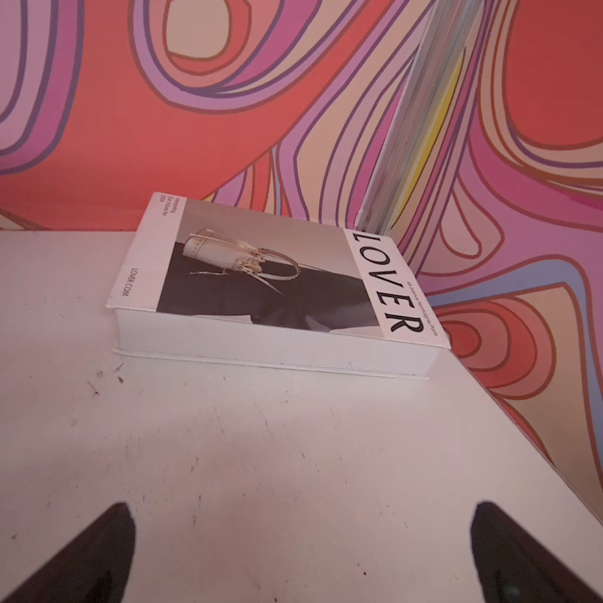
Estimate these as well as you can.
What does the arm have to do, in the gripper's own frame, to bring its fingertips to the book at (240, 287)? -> Left by 56 mm, then down by 22 mm, then forward by 206 mm
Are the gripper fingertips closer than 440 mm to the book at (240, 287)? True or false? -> True
